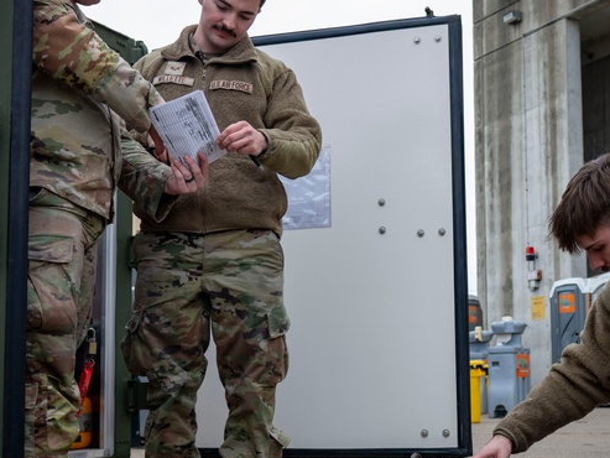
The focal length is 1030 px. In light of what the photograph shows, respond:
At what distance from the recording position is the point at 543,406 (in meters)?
2.53

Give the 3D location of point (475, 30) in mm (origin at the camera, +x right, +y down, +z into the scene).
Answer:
(3140, -3652, 18838)

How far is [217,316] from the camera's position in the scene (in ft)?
10.1

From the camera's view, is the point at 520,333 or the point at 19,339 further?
the point at 520,333

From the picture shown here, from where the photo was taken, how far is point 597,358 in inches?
100

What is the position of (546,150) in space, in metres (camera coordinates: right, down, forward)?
(3.98, -1.30, 16.88)

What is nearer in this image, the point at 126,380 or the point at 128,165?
the point at 128,165

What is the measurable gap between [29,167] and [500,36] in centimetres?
1647

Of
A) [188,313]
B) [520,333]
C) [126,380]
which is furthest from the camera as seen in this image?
[520,333]

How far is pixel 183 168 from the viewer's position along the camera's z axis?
9.63 feet

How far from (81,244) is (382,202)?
165cm

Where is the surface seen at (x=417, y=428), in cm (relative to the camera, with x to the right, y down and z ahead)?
(42, 75, 387)

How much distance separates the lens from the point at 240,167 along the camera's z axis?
3187mm

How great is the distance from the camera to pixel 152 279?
122 inches

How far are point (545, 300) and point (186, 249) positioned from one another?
14.4 metres

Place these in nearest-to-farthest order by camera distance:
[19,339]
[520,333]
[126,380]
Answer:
[19,339], [126,380], [520,333]

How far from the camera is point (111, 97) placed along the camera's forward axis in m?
2.66

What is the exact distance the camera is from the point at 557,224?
8.06ft

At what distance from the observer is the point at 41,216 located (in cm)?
257

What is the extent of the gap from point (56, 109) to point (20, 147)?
0.99ft

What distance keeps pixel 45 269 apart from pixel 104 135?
0.43 meters

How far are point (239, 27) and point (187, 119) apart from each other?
563 millimetres

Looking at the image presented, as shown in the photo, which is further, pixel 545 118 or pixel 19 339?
pixel 545 118
